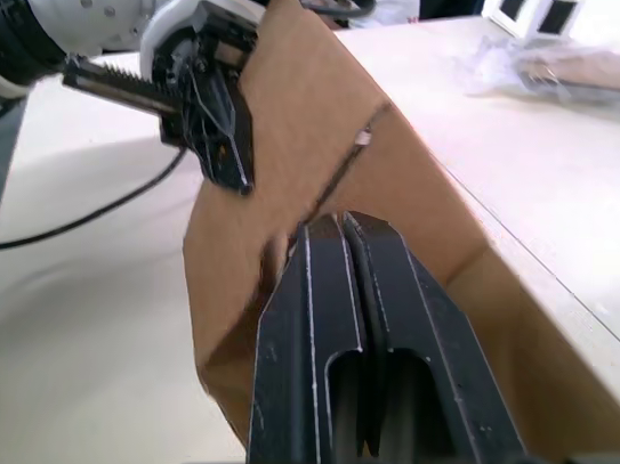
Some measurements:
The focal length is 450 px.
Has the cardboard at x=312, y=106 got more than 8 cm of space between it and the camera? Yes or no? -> yes
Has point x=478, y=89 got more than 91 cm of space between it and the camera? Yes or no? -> no
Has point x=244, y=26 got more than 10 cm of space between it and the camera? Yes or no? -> yes
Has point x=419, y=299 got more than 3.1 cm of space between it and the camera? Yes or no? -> yes
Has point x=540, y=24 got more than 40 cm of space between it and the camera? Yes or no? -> yes
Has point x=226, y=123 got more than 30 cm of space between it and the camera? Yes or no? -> no
